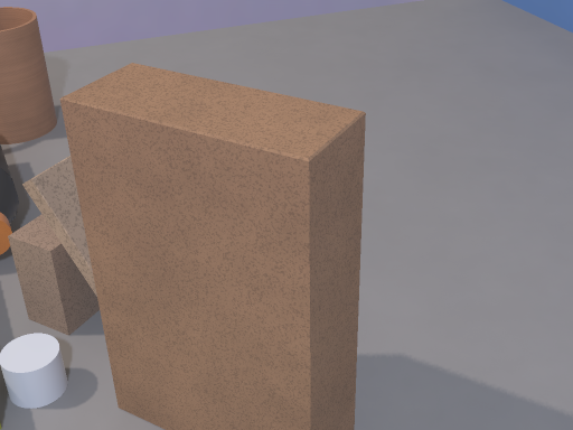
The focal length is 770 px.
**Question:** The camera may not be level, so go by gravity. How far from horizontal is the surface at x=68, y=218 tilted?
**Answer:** 57°

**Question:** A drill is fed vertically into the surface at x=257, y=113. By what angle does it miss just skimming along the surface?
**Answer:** 90°

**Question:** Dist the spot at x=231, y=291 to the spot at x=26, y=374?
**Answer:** 14.6cm

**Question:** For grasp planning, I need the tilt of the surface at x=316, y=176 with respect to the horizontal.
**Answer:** 90°

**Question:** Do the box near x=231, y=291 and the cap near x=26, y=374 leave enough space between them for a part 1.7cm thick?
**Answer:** yes

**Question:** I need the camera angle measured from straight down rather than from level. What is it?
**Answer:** 58°

